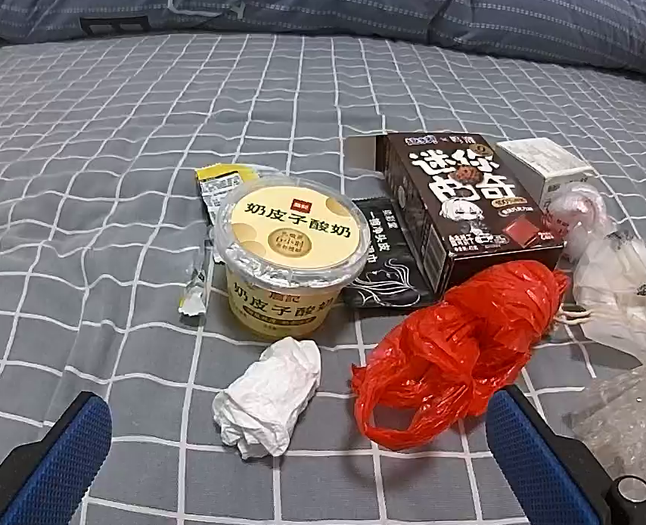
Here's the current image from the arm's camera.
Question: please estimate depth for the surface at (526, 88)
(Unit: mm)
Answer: 672

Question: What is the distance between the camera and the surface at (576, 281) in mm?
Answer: 287

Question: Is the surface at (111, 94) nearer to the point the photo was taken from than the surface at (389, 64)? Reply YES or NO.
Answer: YES

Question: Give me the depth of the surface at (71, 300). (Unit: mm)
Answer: 278

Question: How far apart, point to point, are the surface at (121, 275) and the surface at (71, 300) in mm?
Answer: 39

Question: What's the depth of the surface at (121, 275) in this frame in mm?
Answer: 292

